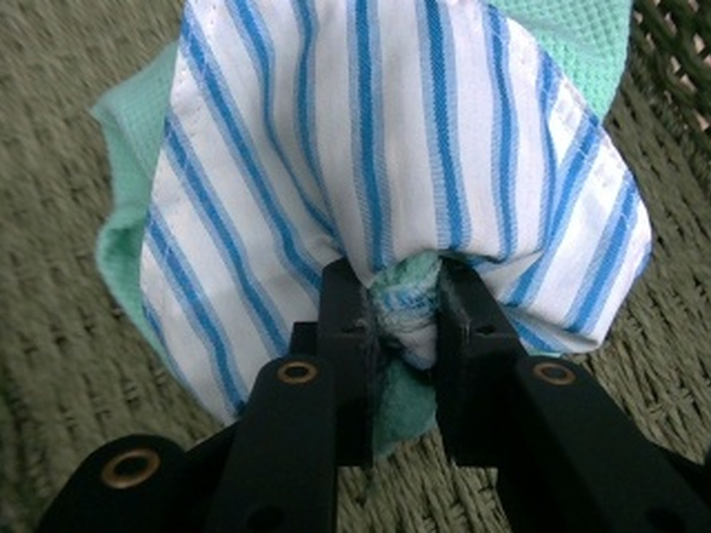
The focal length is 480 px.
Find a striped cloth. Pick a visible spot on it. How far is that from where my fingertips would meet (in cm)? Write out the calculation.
Where the fingertips would meet: at (394, 298), depth ≈ 11.4 cm
Striped cloth: at (383, 143), depth ≈ 8.5 cm
Forward = object depth - fingertip depth = 8.5 - 11.4 = -2.9 cm
Right of the fingertips ≈ -0.4 cm
Down from the fingertips ≈ -2.9 cm
Total distance = sqrt(forward^2 + right^2 + down^2) = sqrt((-2.9)^2 + (-0.4)^2 + (-2.9)^2) = 4.1 cm
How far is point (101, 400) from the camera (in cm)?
15.8
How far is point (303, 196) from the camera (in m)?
0.100
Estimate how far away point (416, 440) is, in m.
0.160
